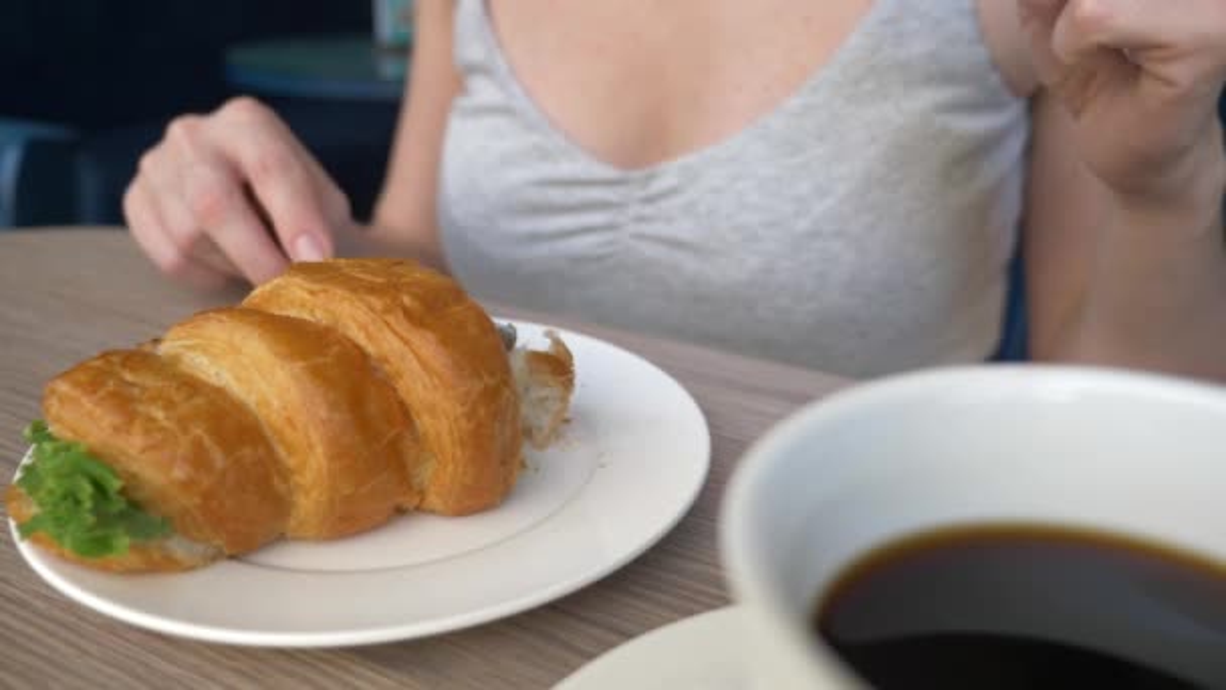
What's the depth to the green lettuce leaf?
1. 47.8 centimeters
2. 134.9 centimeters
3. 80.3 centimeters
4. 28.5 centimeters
1. 47.8 centimeters
